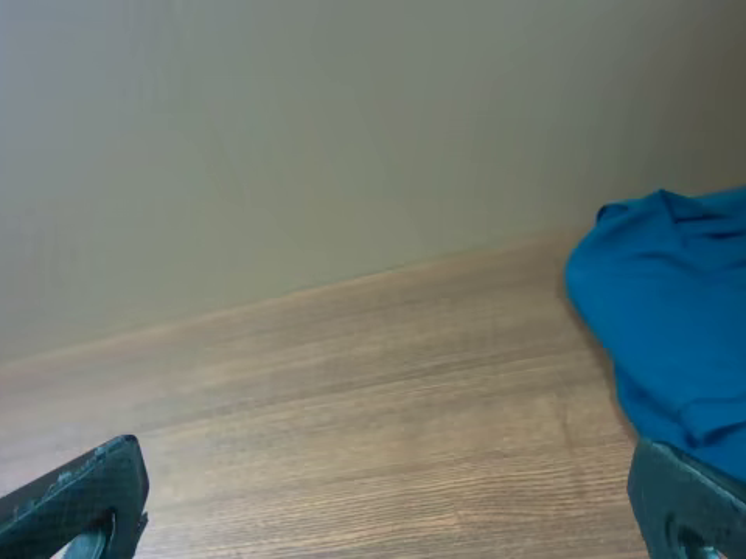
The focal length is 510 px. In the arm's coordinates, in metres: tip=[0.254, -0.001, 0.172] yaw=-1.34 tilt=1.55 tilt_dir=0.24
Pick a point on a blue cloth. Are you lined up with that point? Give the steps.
Blue cloth: at (734, 289)
Spot straight below the gripper: below the picture
Offset right in the picture: about 0.212 m
Offset up in the picture: about 0.261 m
Picture right, in the arm's axes = (cos(yaw), sin(yaw)) = (cos(-1.34), sin(-1.34)) = (0.229, -0.973)
Picture up, in the arm's axes = (-sin(yaw), cos(yaw)) = (0.973, 0.229)
Move = offset right * picture right + offset up * picture up = 0.212 * (0.229, -0.973) + 0.261 * (0.973, 0.229) = (0.303, -0.147) m
Target = tip + move = (0.254, -0.001) + (0.303, -0.147) = (0.557, -0.148) m
Length of the move = sqrt(0.303^2 + (-0.147)^2) = 0.337 m
Lined up (within 0.02 m)? 0.337 >= 0.02, so no
